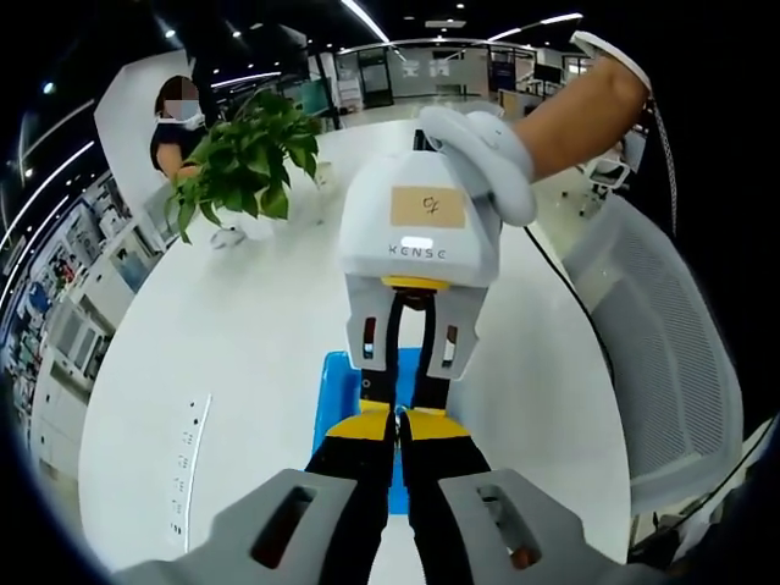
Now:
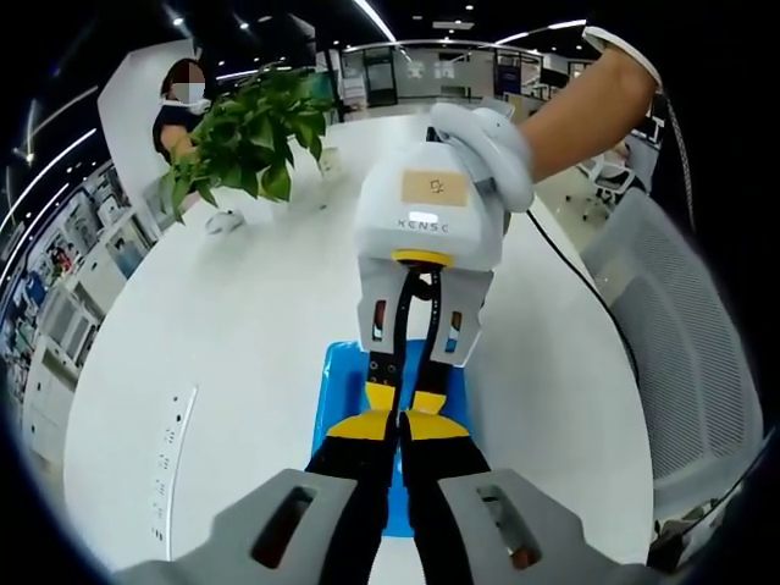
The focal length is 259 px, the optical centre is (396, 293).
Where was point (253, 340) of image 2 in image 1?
[261, 350]
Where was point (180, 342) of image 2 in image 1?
[193, 353]
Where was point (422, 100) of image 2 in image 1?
[418, 99]
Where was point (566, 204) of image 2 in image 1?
[563, 200]
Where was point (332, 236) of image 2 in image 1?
[329, 251]
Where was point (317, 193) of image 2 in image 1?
[314, 208]
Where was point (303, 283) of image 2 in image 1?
[303, 297]
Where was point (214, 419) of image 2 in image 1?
[229, 421]
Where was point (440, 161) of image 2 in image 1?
moved
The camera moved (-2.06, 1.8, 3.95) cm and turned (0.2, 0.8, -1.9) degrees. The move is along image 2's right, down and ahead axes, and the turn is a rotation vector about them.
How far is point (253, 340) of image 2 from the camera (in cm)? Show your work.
Same point in image 1: (261, 350)
Lens distortion: too large to triangulate
Estimated depth: about 30.9 cm
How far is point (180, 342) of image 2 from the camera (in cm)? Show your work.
Same point in image 1: (193, 353)
Lens distortion: too large to triangulate
Estimated depth: about 31.1 cm
